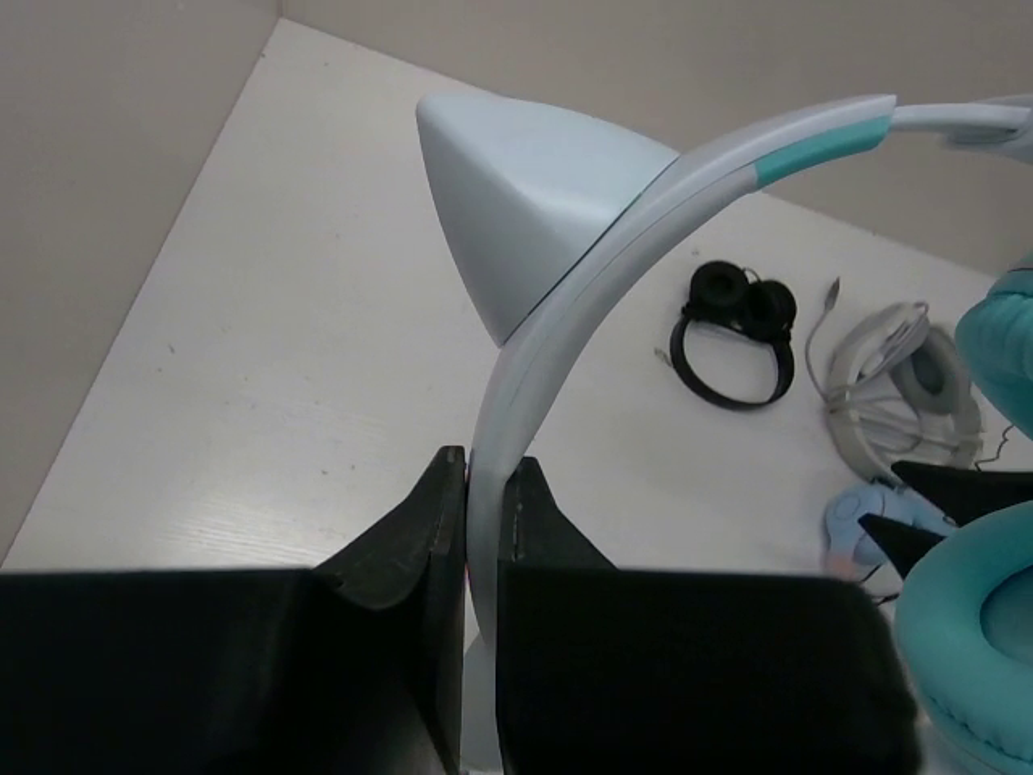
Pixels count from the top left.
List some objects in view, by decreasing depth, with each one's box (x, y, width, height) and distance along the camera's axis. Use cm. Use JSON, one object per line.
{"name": "black headphones", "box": [670, 262, 127, 148], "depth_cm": 73.7}
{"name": "white headphones", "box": [416, 92, 617, 572], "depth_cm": 11.9}

